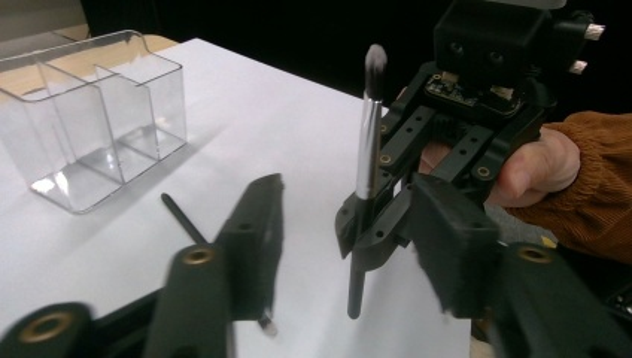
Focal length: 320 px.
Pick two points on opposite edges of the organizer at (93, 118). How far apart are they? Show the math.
True size ≈ 12.1 cm
Edge pixels: (77, 41), (113, 191)
Apparent size = √((113 - 77)² + (191 - 41)²) = 154 px
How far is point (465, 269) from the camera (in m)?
0.07
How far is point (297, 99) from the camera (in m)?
0.46
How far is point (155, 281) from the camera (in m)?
0.23
